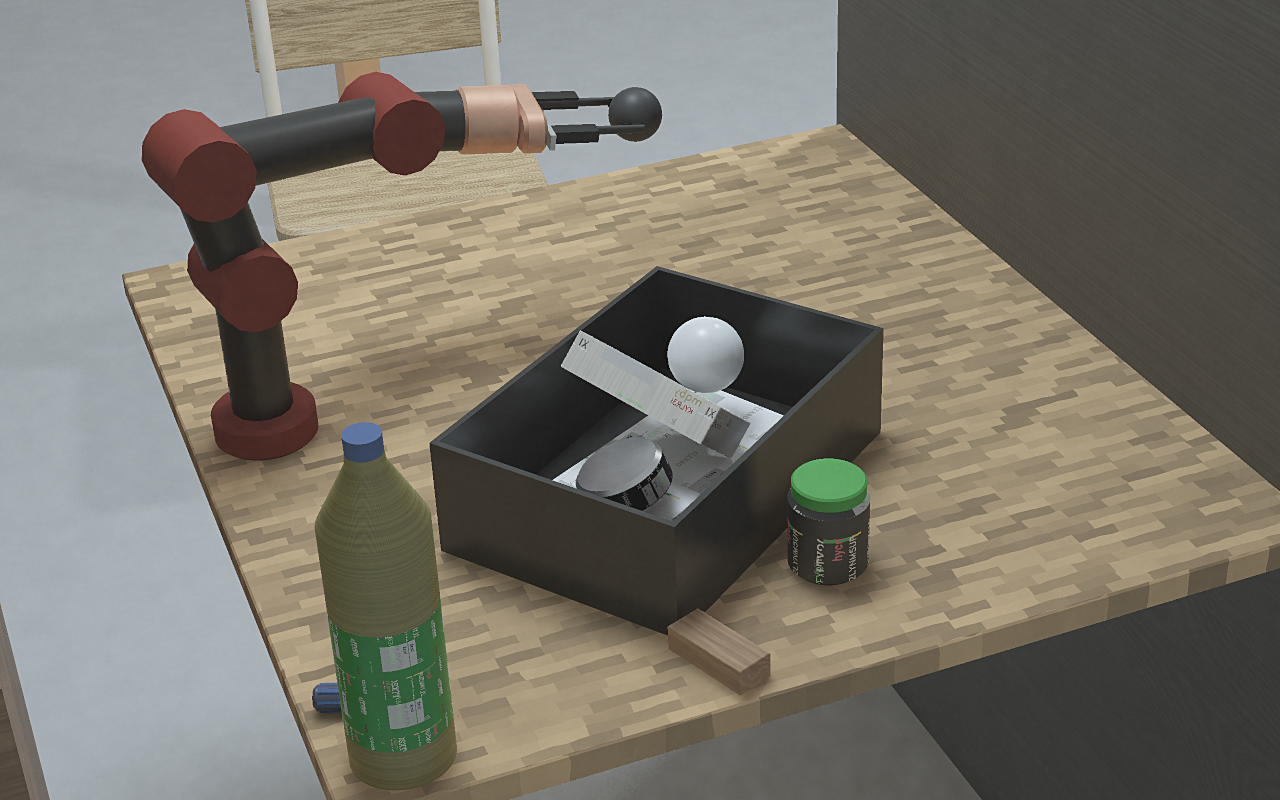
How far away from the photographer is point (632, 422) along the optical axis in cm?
209.7

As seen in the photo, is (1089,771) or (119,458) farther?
(119,458)

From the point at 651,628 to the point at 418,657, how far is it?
0.935ft

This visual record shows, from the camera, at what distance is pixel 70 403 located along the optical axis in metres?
3.704

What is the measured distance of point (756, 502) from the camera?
1.865 m

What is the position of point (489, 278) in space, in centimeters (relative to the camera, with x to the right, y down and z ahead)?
(-17.2, -13.9, 237.2)

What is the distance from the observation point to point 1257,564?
1.889 m

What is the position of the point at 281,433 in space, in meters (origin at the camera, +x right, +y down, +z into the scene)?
(-0.355, 0.033, 2.055)

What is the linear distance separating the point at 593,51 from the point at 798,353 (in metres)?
3.031

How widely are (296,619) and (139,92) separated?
3.284m

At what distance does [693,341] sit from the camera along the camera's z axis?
6.416 ft

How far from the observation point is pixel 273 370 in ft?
6.705

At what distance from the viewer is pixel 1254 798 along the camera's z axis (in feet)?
6.968

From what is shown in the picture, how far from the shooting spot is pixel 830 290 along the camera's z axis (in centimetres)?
231.8

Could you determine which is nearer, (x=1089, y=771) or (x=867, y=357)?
(x=867, y=357)

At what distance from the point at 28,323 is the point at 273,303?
2.126m

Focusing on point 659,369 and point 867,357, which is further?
point 659,369
